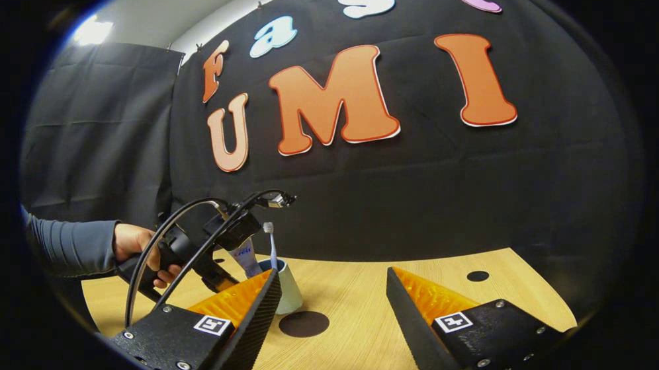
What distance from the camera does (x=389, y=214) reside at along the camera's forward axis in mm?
512

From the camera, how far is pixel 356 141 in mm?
516

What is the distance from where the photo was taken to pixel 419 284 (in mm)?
110

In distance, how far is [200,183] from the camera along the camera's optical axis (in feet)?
2.881

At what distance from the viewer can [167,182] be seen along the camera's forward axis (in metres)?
0.912

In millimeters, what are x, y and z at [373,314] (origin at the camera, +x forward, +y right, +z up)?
(295, 75, -255)

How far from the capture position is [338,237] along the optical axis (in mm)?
588

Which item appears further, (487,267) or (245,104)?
(245,104)

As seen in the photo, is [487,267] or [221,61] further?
[221,61]

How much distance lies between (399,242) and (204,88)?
1167mm

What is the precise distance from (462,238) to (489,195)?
0.137 meters

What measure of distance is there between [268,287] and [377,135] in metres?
0.454

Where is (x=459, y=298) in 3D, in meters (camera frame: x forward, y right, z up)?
(0.084, 0.072, -0.072)

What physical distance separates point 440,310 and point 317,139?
1.782 ft

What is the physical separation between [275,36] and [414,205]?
83.5 cm

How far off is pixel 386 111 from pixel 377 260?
1.456 ft

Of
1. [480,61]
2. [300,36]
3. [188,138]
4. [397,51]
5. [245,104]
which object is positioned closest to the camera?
[480,61]

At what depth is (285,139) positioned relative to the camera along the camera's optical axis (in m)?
0.618

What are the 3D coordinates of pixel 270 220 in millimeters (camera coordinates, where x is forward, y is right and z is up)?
(698, -201, -138)

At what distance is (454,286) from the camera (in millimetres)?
319

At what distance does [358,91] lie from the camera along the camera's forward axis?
1.599 ft

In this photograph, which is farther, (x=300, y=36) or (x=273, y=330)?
(x=300, y=36)

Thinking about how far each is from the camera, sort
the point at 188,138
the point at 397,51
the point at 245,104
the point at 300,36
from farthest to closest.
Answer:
the point at 188,138
the point at 245,104
the point at 300,36
the point at 397,51
